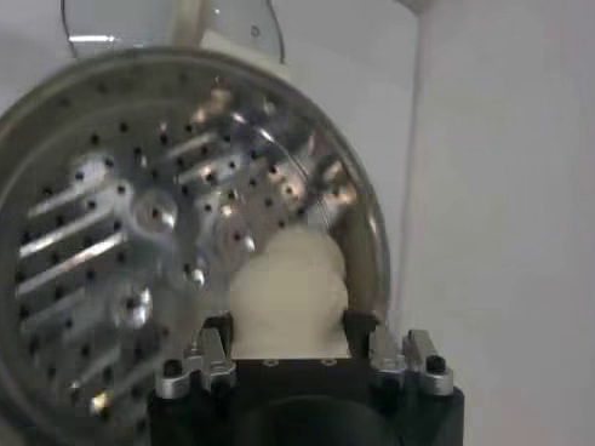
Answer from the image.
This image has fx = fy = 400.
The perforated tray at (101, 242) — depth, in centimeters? The perforated tray at (101, 242) sits about 29 centimetres away.
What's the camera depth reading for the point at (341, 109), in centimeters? Close to 62 centimetres.
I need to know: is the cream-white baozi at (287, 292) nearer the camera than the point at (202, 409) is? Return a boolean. False
